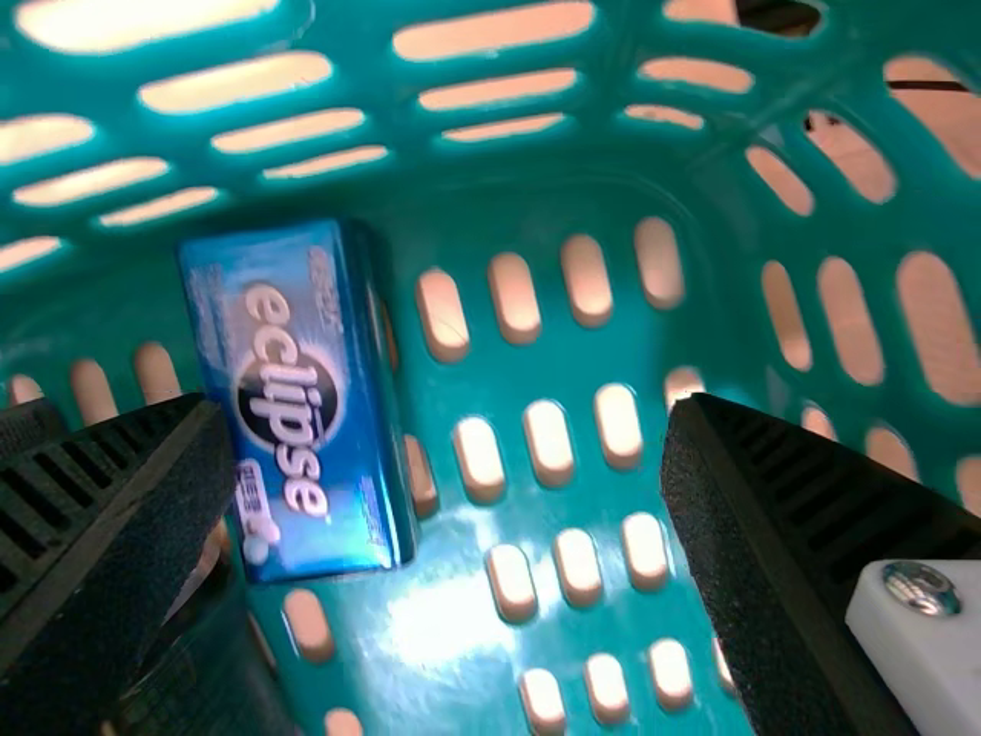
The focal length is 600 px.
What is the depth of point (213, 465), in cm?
11.1
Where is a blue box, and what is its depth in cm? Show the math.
Location: (284, 302)
Endpoints: (271, 231), (329, 572)
Size in the image = sqrt((329 - 271)**2 + (572 - 231)**2) = 346 px
Actual size ~ 7.6 cm
Distance = focal length * actual size / size in the image = 600 * 7.6 / 346 = 13.2 cm
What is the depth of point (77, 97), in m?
0.07
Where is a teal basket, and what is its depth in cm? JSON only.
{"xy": [754, 256], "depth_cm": 13.1}
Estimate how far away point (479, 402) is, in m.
0.15
